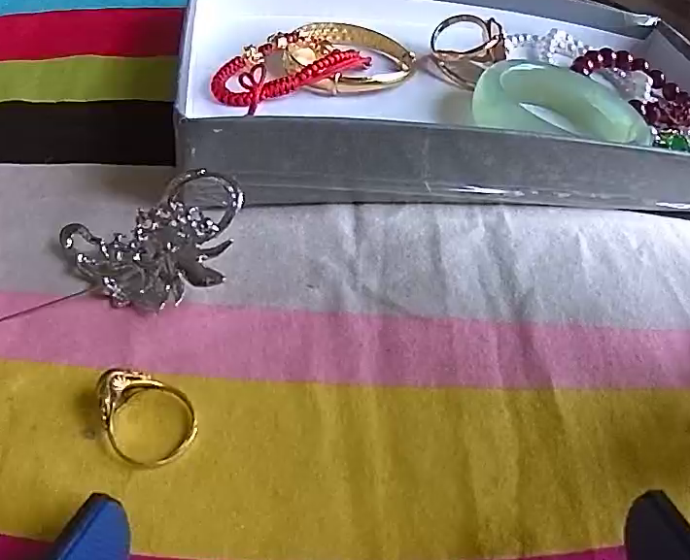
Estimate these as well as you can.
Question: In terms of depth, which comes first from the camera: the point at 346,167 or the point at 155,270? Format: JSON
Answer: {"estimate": "point at 155,270"}

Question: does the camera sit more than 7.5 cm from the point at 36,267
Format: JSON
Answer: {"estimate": true}

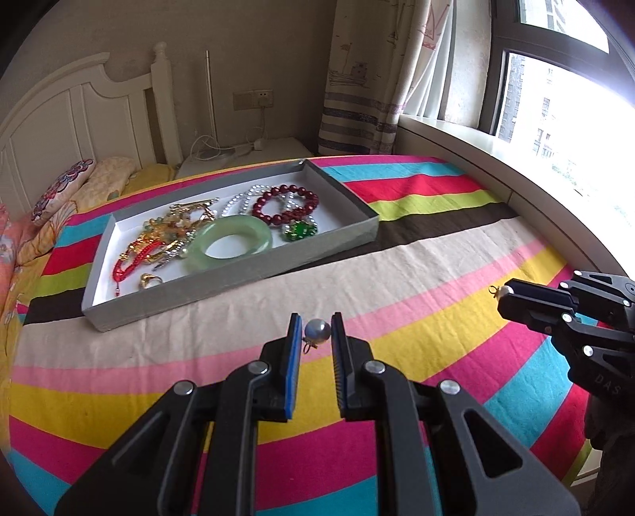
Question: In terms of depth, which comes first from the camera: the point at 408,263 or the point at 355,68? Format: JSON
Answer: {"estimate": "point at 408,263"}

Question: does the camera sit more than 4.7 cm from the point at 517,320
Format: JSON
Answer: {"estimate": true}

